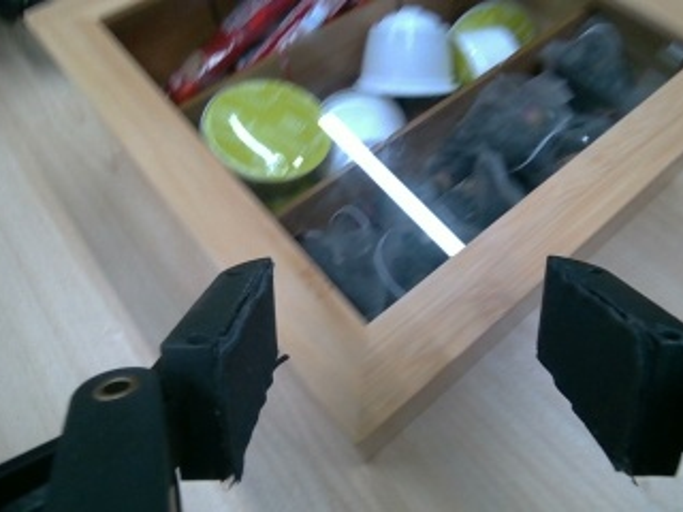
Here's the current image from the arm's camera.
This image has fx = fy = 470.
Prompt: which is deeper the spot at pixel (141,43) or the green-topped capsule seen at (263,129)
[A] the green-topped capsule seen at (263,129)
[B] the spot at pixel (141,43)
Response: B

